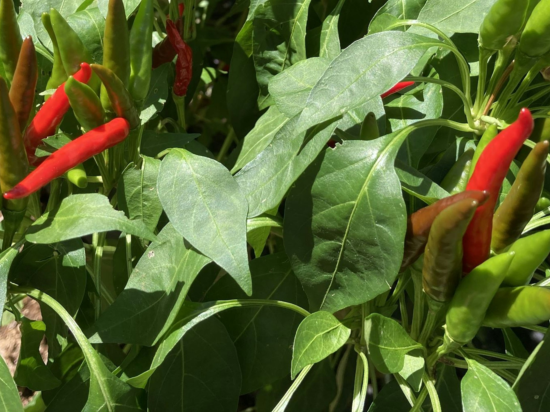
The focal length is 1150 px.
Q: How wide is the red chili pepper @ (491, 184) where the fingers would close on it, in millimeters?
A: 11 millimeters.
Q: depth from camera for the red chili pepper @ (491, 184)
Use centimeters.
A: 39.7 centimeters.
